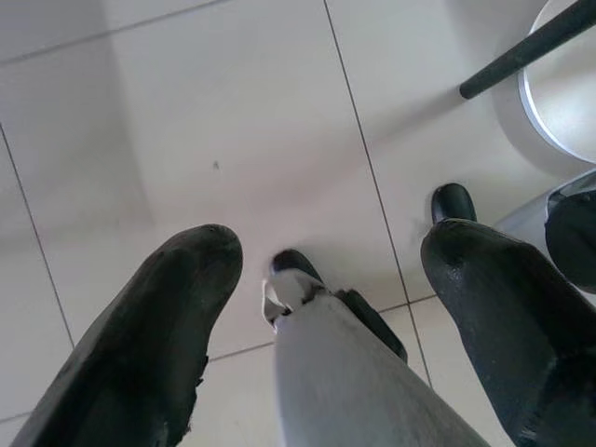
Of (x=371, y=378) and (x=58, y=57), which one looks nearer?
(x=371, y=378)

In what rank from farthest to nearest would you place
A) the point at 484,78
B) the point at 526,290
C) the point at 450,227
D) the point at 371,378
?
1. the point at 484,78
2. the point at 371,378
3. the point at 450,227
4. the point at 526,290

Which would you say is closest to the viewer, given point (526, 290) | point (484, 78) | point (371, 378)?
point (526, 290)

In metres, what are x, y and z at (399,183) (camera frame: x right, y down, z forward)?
(0.168, -0.067, 0.644)

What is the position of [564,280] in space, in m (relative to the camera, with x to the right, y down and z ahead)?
(0.047, 0.010, 0.067)

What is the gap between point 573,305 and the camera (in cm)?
6.2

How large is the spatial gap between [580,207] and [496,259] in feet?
0.867

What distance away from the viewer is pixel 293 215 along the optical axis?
0.644m

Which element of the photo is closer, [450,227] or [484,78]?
[450,227]

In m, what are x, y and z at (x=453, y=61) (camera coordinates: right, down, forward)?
(0.257, -0.271, 0.632)

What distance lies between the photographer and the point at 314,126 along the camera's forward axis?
2.095ft

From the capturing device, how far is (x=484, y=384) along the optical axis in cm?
8.0

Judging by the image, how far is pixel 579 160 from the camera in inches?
24.23

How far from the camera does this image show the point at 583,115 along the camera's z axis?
623mm

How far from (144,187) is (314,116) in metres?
0.311

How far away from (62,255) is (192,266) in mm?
695

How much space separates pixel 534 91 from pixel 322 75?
0.354m

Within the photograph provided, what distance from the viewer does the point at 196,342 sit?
75 millimetres

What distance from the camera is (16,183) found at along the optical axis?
2.126 ft

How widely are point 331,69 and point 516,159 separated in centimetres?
34.5

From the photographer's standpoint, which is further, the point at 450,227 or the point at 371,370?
the point at 371,370

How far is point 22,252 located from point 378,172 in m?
0.626

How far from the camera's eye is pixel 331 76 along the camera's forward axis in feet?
2.085
